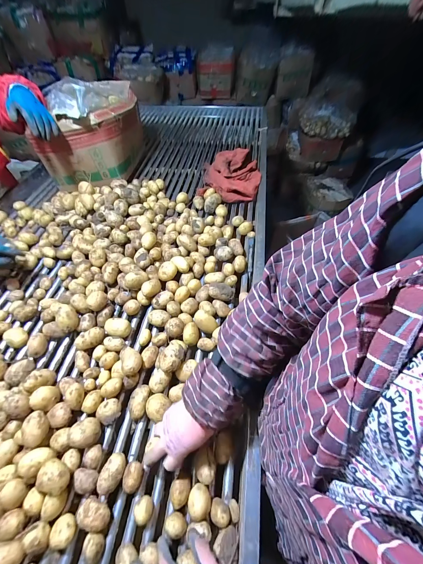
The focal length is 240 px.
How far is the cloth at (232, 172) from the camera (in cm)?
98.1
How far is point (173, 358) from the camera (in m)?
0.497
